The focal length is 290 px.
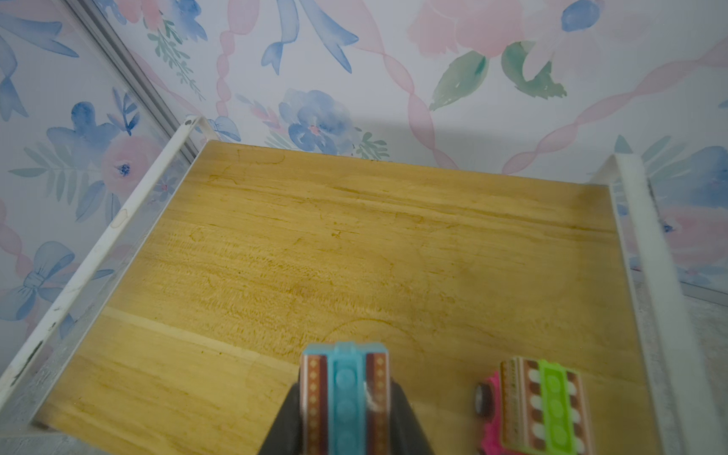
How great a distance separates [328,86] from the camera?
450 mm

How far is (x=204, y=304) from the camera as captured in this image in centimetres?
16.3

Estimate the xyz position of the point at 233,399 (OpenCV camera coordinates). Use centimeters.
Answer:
(-6.6, 8.1, 13.7)

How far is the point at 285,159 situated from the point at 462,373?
176mm

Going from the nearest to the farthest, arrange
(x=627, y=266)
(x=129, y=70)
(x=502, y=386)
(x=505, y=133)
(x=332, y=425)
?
(x=332, y=425) < (x=502, y=386) < (x=627, y=266) < (x=505, y=133) < (x=129, y=70)

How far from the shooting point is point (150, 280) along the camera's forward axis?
173 millimetres

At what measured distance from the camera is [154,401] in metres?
0.138

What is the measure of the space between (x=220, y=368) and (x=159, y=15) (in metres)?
0.559

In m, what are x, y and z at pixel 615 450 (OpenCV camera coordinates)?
(0.102, 0.085, 0.122)

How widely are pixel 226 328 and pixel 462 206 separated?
0.157 meters

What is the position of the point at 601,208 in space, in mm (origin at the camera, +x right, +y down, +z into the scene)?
(139, -10, 179)

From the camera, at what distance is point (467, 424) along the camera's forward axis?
0.129 m

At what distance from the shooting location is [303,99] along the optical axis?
0.488 meters

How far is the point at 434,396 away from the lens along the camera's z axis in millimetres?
135

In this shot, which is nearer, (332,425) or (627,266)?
(332,425)

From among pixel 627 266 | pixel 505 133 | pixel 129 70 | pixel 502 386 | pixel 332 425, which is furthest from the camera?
pixel 129 70

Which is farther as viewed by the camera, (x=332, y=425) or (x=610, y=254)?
(x=610, y=254)

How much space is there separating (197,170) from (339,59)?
28.1cm

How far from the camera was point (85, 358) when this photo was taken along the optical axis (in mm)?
151

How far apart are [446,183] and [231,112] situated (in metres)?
0.536

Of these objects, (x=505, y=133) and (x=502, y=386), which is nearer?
(x=502, y=386)

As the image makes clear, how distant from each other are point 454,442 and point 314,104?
0.476m

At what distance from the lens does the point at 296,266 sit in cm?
17.2
